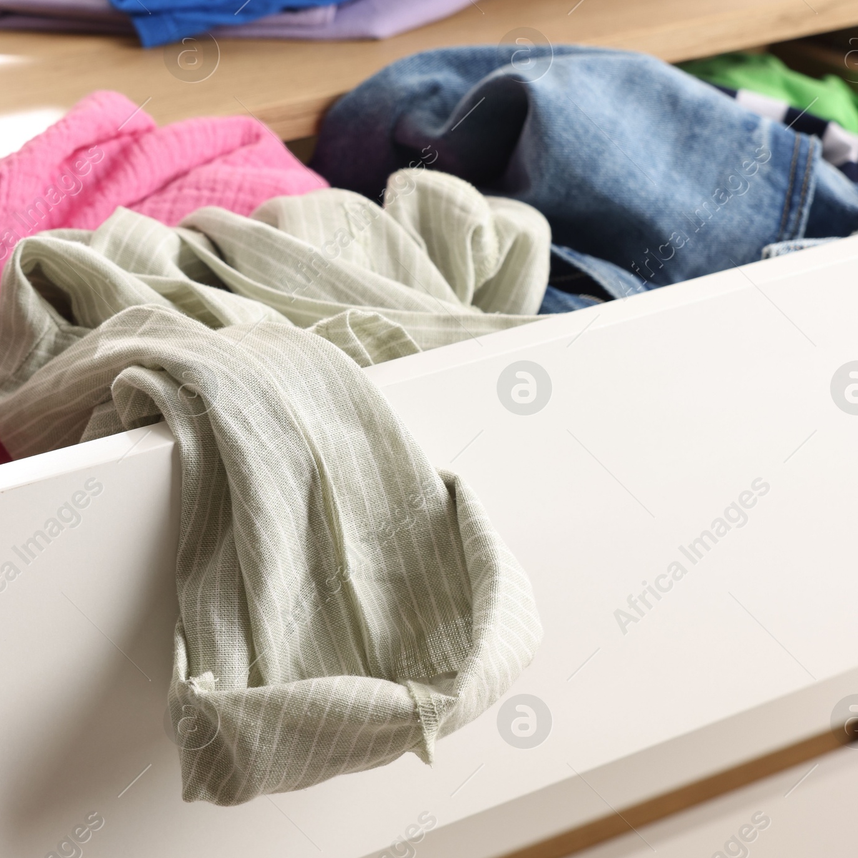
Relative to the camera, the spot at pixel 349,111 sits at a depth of 1046 mm.
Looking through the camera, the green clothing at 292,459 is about 768 mm away.
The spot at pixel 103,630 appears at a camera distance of 761 mm.
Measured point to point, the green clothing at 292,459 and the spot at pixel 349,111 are 310 mm apart.
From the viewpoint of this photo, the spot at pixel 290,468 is 768 mm away.
